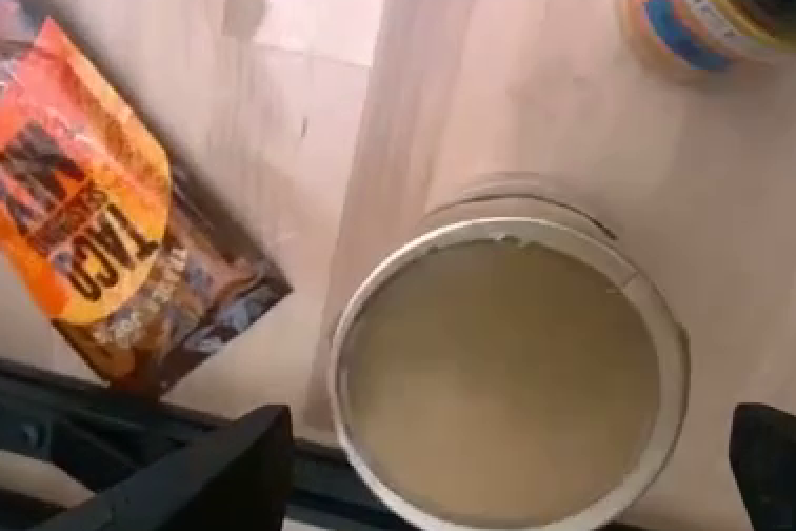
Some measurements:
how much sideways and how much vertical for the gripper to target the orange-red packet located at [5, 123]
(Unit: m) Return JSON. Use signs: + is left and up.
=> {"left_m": 0.145, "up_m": 0.041}
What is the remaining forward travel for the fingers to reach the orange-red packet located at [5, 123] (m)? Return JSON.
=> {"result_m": 0.118}
